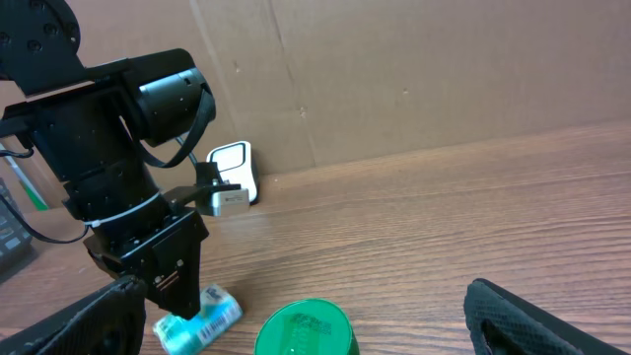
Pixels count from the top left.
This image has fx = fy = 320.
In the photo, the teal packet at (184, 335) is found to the left of the gripper.
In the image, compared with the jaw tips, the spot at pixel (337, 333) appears lower.
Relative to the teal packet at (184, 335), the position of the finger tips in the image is higher.
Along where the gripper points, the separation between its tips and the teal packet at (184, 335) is 13.4 cm.
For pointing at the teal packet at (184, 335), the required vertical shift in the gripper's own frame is down.
